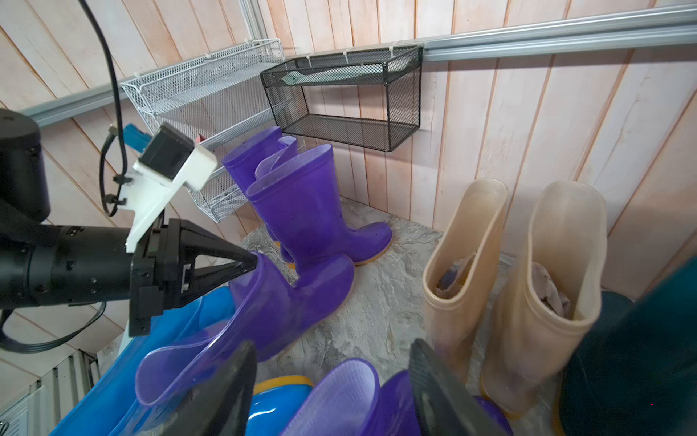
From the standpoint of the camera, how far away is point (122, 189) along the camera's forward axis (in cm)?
19.1

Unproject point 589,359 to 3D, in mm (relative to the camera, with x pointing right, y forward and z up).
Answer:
(325, 310, -172)

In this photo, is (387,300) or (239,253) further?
(387,300)

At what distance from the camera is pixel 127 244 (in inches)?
7.35

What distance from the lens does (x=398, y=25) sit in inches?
18.47

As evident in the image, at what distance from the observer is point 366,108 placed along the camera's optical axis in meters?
0.60

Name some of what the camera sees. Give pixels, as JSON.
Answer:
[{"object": "purple rain boot", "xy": [271, 302]}]

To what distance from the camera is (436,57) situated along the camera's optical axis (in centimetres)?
41.0

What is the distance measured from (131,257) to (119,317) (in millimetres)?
614

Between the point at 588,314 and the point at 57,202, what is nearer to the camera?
the point at 588,314

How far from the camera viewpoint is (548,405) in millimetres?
336

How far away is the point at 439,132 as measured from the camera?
52.3cm

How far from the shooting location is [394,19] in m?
0.47

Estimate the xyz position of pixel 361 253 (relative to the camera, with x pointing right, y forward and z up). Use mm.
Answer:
(63, 568, -82)

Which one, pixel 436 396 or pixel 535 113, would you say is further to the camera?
pixel 535 113

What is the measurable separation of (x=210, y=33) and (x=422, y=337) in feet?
2.57

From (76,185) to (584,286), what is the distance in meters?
0.79

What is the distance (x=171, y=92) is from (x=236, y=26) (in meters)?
0.28
